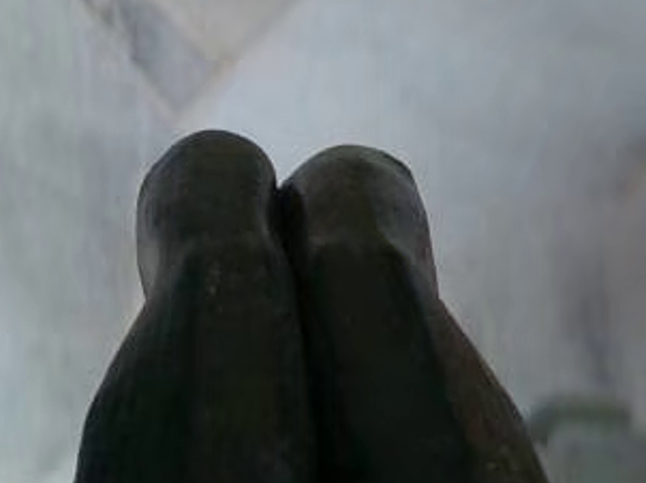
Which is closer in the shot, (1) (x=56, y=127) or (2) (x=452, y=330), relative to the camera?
(2) (x=452, y=330)

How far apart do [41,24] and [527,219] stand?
0.39 m

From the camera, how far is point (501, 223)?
63.2cm

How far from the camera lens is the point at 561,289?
624 millimetres

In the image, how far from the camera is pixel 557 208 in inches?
25.08

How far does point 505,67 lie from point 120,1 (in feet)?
0.98

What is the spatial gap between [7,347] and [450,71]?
37.8 cm

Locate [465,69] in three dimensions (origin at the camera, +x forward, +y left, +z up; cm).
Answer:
(65.7, -10.5, 12.9)

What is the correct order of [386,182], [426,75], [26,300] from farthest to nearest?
[426,75] → [26,300] → [386,182]

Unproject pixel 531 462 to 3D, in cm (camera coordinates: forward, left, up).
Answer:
(6.6, -1.5, -1.6)

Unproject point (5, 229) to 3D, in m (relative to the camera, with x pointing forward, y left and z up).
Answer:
(0.604, 0.229, 0.008)

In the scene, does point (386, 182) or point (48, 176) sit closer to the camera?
point (386, 182)

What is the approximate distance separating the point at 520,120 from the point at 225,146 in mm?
580

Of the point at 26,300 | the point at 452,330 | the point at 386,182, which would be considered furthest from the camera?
the point at 26,300

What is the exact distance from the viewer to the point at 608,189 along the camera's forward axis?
2.107 feet

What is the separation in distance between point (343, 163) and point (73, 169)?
559 millimetres

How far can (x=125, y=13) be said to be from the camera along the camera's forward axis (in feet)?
2.12

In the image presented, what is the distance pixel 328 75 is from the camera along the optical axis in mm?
649

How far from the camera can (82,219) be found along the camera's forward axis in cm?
61.0

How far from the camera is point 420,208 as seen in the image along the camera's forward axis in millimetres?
94

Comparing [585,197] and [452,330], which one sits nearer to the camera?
[452,330]

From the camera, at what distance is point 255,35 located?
25.67 inches

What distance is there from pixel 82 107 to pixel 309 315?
0.60 metres
